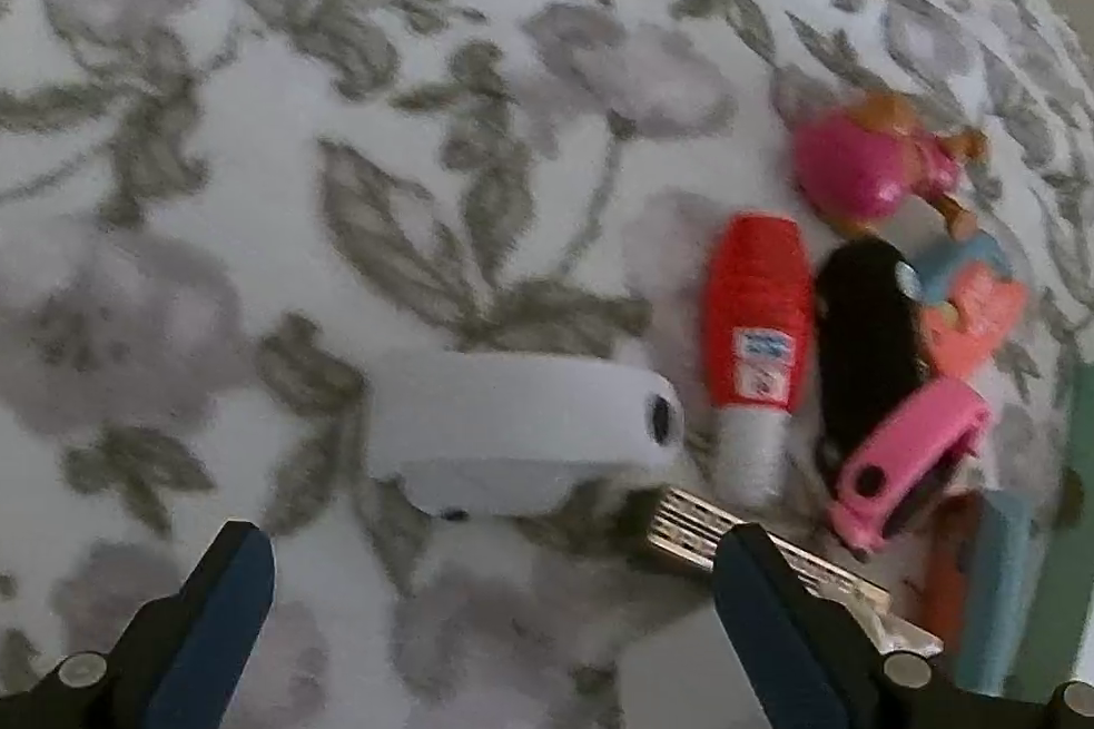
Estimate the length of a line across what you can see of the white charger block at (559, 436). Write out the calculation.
True size ≈ 6.1 cm
Edge pixels: (369, 433), (682, 439)
Apparent size = √((682 − 369)² + (439 − 433)²) = 313 px
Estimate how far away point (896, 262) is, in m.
0.158
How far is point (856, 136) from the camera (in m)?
0.166
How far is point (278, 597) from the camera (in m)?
0.140
